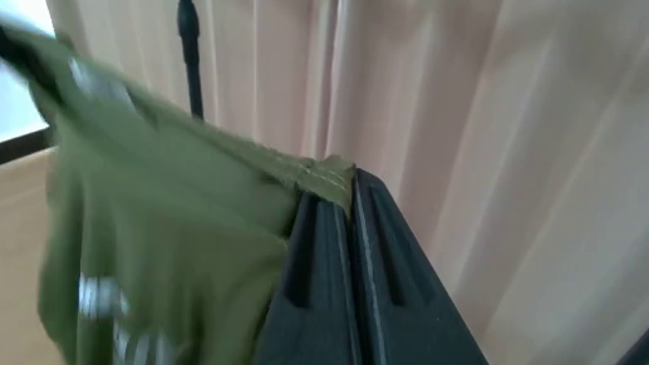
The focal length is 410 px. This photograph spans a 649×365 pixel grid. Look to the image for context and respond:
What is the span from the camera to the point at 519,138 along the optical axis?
2.269ft

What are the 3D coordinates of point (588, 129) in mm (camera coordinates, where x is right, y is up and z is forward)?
(395, 78, 618)

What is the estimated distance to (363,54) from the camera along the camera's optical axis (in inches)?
29.47

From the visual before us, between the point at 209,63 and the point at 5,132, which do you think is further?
the point at 5,132

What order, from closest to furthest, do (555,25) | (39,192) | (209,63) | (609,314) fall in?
(555,25) → (609,314) → (209,63) → (39,192)

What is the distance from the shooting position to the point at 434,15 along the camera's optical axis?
2.184 ft

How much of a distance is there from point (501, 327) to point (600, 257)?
11.36 inches

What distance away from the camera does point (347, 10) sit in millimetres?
732

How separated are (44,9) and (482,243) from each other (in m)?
1.68

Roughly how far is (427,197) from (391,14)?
1.164 feet

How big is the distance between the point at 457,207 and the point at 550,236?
0.560 feet

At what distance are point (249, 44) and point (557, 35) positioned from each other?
609 mm

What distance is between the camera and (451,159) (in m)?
0.76

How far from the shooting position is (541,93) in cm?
63.8

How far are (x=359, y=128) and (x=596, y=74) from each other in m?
0.40

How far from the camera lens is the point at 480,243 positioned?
32.87 inches

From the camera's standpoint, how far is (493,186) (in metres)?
0.76

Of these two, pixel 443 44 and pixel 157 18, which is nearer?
pixel 443 44

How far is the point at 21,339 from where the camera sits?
3.208 feet

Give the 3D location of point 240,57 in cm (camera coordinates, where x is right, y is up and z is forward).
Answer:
(-19.4, 29.0, 95.3)

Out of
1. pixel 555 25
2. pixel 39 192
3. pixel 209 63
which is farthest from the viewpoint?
pixel 39 192

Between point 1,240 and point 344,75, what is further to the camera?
point 1,240

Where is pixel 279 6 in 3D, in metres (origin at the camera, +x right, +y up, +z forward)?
(-0.085, 0.331, 0.781)
